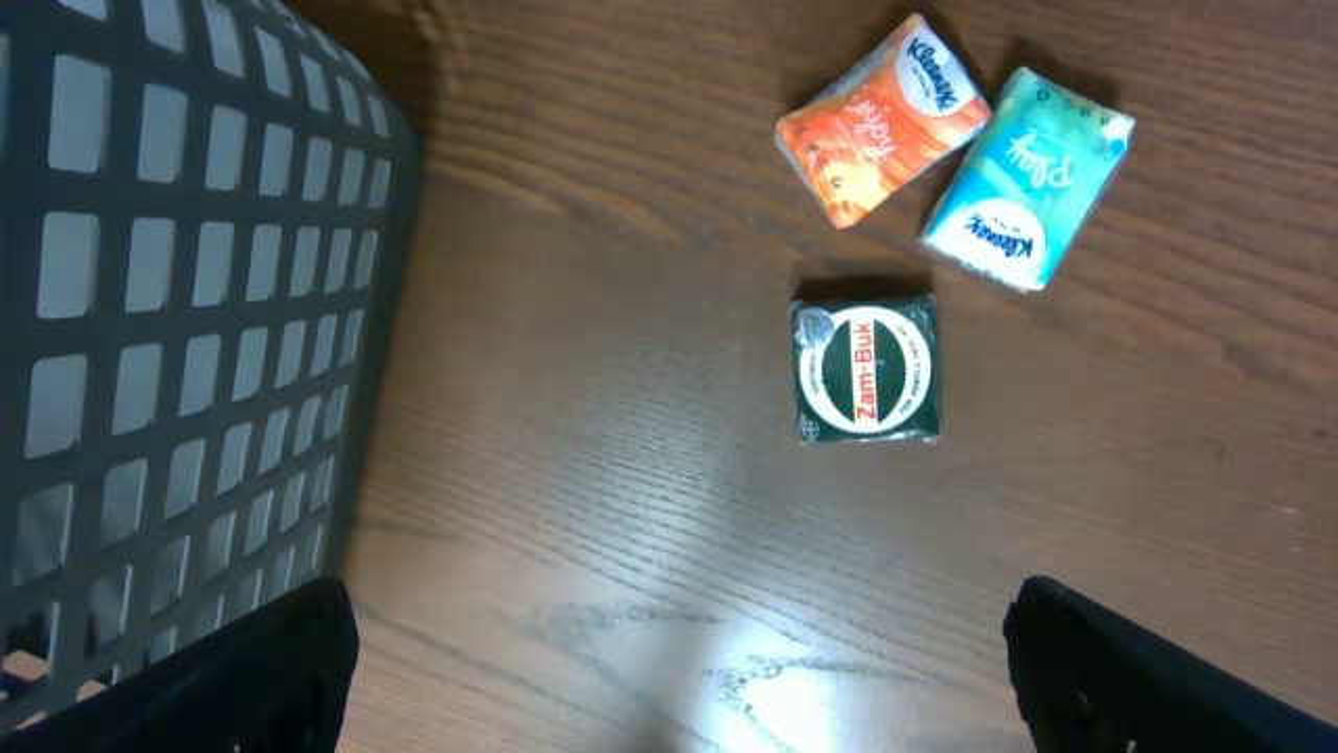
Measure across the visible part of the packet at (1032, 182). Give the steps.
Real size ≈ 5.2 cm
Endpoints: (972, 148), (1088, 215)
Size in the image = √((1088 - 972)² + (215 - 148)²) = 134 px
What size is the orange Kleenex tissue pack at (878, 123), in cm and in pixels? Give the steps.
Real size ≈ 7.5 cm
Endpoints: (805, 179), (961, 62)
Size in the image = √((961 - 805)² + (179 - 62)²) = 195 px
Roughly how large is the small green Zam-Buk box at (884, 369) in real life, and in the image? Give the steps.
Real size ≈ 6.0 cm
Endpoints: (795, 374), (937, 367)
Size in the image = √((937 - 795)² + (374 - 367)²) = 142 px
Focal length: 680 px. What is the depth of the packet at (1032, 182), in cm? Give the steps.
Distance = focal length · real size / size in the image = 680 · 5.2 / 134 = 26.4 cm
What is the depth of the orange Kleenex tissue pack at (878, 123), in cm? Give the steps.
Distance = focal length · real size / size in the image = 680 · 7.5 / 195 = 26.2 cm
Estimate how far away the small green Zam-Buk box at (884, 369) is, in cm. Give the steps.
Distance = focal length · real size / size in the image = 680 · 6.0 / 142 = 28.7 cm
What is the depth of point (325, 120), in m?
0.245
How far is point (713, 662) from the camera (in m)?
0.353
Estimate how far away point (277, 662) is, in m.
0.078
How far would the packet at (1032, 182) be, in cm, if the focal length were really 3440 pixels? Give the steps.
Distance = focal length · real size / size in the image = 3440 · 5.2 / 134 = 133.5 cm
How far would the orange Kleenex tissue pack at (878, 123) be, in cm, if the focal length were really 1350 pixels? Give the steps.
Distance = focal length · real size / size in the image = 1350 · 7.5 / 195 = 51.9 cm
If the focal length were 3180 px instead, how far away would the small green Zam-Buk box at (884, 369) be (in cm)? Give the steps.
Distance = focal length · real size / size in the image = 3180 · 6.0 / 142 = 134.4 cm
